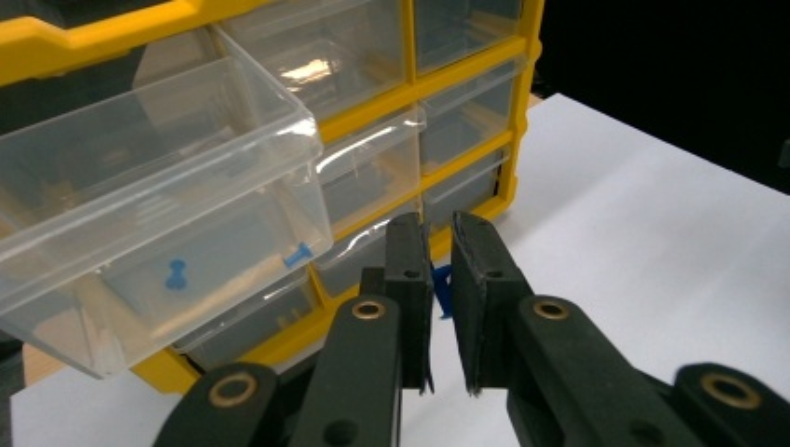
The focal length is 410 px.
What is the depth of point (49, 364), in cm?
42.1
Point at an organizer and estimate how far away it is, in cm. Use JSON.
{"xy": [163, 211], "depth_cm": 13.1}
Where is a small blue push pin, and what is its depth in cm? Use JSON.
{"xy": [302, 254], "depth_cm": 19.3}
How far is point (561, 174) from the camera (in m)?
0.538
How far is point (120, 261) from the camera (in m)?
0.145
